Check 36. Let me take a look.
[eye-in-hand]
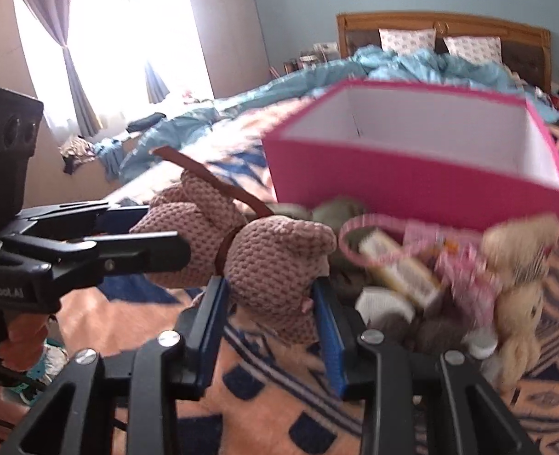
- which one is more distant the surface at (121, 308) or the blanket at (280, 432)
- The surface at (121, 308)
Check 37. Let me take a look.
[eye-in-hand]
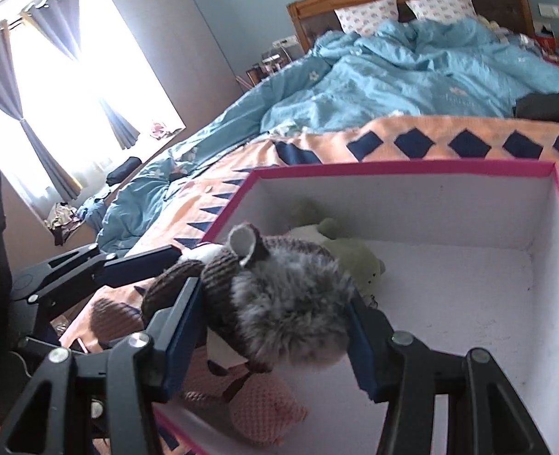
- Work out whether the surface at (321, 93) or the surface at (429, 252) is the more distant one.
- The surface at (321, 93)
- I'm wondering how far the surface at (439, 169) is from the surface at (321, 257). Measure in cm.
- Roughly 14.1 centimetres
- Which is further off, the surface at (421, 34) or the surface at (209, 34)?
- The surface at (209, 34)
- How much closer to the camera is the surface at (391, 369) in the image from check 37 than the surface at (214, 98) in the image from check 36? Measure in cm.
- 228.1 centimetres
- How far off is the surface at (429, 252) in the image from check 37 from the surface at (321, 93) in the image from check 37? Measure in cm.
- Roughly 91.3 centimetres
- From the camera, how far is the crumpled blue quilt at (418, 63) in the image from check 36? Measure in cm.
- Roughly 112.7 centimetres
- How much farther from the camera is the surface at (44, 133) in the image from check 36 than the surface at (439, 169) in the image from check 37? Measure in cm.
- 115.5 centimetres
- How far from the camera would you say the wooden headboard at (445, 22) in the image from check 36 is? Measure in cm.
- Roughly 135.0 centimetres
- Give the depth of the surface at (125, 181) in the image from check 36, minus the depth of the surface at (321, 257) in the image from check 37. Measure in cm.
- 85.7 centimetres
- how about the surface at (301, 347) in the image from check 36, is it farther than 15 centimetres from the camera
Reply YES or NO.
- YES
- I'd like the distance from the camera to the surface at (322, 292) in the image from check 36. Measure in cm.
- Roughly 10.9 centimetres
